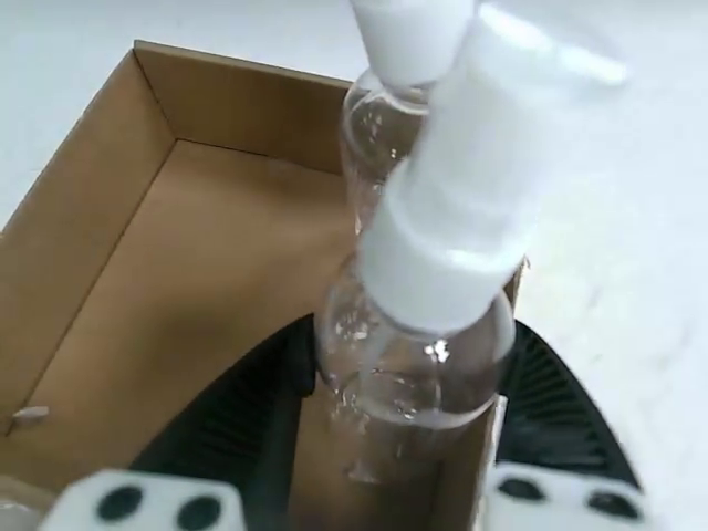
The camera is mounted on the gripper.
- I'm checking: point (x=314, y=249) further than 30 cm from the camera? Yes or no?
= No.
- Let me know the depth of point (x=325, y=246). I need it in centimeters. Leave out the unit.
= 20.1
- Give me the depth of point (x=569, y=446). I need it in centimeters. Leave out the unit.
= 8.7
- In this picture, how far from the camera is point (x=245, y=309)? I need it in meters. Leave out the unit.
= 0.191
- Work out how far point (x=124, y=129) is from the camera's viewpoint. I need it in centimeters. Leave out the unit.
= 18.7
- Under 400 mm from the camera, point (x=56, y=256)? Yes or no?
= Yes.
